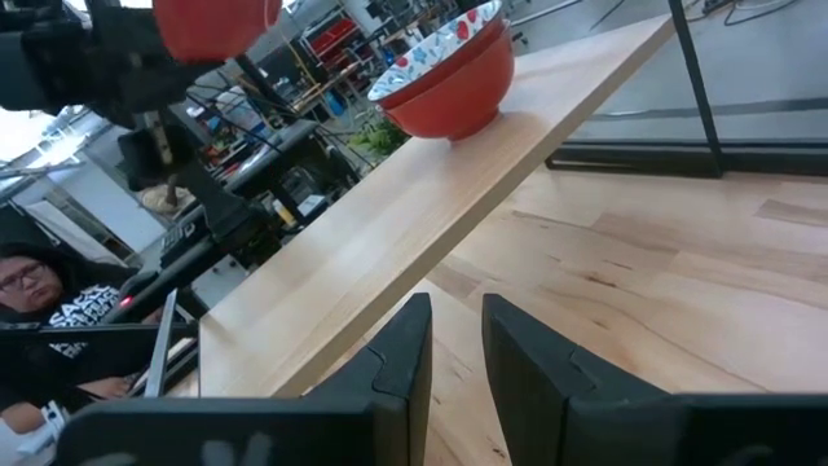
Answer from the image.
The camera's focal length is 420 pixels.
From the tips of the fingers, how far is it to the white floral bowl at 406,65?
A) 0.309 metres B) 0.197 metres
A
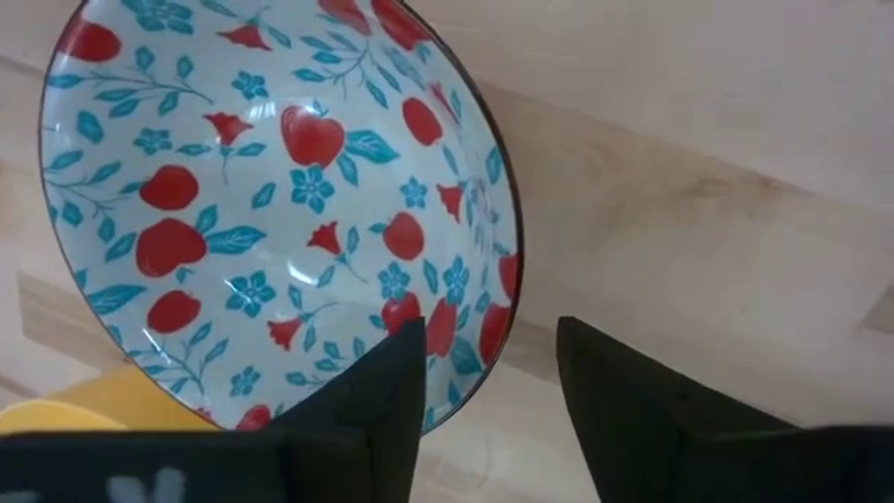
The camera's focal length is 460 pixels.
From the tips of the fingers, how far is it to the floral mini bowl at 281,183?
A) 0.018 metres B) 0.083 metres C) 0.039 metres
B
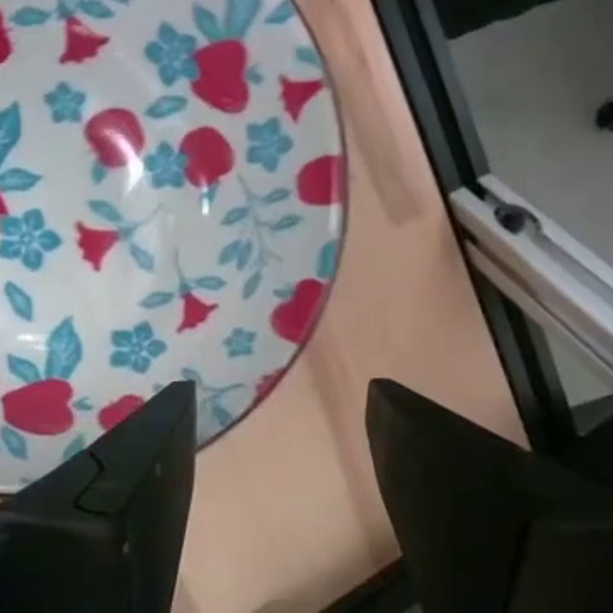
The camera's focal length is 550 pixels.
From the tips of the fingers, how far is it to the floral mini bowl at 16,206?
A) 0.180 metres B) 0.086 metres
B
